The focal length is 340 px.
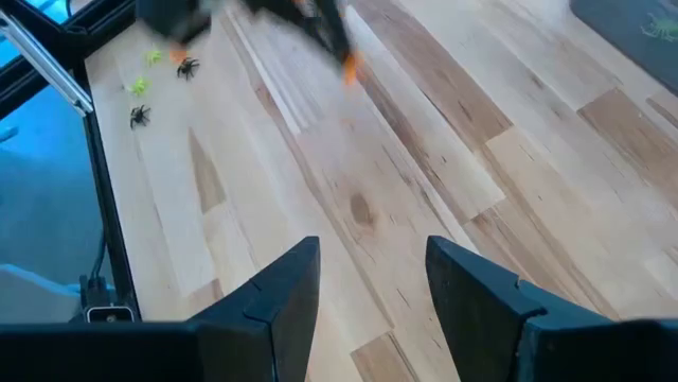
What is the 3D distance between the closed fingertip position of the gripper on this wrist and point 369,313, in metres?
0.195

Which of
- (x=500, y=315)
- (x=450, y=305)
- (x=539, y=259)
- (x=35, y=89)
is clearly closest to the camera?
(x=500, y=315)

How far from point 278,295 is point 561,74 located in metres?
0.333

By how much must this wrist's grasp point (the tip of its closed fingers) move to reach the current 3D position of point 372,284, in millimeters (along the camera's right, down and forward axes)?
(13, 61, 183)

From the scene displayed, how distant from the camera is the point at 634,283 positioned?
0.786 feet

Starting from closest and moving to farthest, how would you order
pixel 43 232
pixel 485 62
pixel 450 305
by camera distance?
pixel 450 305 < pixel 485 62 < pixel 43 232

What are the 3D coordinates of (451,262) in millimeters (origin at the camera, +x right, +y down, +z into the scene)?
(27, 18, 85)

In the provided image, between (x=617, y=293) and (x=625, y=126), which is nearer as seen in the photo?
(x=617, y=293)

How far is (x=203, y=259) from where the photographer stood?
1.141 feet

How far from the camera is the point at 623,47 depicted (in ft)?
0.951

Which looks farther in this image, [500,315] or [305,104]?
[305,104]

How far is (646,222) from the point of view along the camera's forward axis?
9.79 inches

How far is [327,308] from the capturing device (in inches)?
11.68

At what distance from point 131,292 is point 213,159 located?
16.3 centimetres

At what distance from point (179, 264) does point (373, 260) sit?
20.5cm

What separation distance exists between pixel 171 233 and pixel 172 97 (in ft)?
0.598

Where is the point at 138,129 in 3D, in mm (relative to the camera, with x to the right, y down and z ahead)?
(-265, -78, 436)

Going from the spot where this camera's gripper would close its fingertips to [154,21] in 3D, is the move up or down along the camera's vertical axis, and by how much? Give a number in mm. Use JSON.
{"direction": "up", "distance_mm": 116}

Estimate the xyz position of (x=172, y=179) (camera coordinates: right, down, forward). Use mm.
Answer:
(-199, -13, 394)

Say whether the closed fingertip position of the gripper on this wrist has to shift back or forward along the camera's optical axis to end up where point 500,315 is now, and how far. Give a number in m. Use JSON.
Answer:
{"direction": "back", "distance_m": 0.044}

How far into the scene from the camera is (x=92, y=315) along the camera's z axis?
309 millimetres

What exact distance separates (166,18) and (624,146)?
338 mm

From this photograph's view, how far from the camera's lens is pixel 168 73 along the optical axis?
452mm

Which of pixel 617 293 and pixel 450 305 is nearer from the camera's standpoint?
pixel 450 305

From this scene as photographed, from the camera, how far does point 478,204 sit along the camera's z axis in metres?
0.287

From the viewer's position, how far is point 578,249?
0.839ft

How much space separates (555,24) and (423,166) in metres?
0.181
